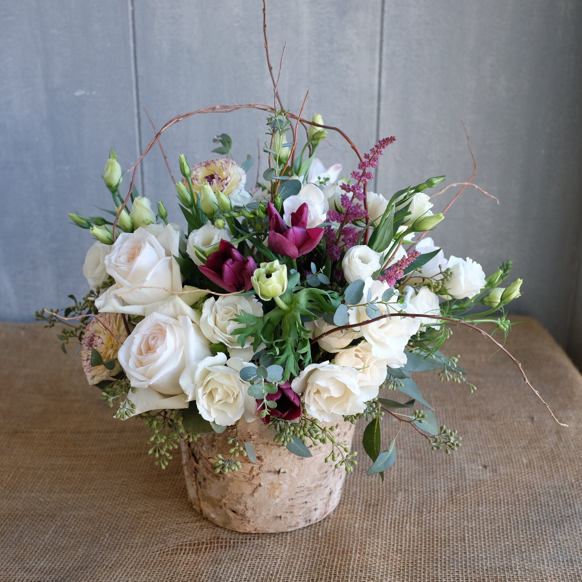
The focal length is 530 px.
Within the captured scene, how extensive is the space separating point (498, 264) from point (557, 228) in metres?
0.17

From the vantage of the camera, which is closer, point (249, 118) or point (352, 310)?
point (352, 310)

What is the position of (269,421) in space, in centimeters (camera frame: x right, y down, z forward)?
(-2, 15, 60)

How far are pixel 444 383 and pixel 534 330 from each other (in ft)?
1.16

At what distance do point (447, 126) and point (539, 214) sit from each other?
1.11ft

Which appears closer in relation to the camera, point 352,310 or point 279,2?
point 352,310

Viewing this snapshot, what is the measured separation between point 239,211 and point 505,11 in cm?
101

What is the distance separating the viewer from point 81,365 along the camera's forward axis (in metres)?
1.15

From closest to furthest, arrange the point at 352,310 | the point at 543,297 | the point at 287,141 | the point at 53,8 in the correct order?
the point at 352,310 → the point at 287,141 → the point at 53,8 → the point at 543,297

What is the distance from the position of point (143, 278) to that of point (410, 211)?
1.00 ft

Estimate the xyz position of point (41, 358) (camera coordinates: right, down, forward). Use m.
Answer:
(-0.56, 0.15, 1.19)

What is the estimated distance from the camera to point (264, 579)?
25.6 inches

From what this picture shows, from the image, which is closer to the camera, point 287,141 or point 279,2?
point 287,141

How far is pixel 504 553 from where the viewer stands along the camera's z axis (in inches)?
27.2

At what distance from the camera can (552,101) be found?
1303 mm

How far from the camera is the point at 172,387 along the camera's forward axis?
0.56m

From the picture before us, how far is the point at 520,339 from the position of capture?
4.14 ft

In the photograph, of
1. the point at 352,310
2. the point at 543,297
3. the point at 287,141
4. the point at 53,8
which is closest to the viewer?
the point at 352,310

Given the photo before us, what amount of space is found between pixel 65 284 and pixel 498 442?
1169 millimetres

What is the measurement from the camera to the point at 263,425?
2.04ft

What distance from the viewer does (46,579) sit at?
65 centimetres

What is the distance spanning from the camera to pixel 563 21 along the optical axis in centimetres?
124

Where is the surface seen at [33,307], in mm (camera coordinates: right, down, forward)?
(-724, 48, 1490)
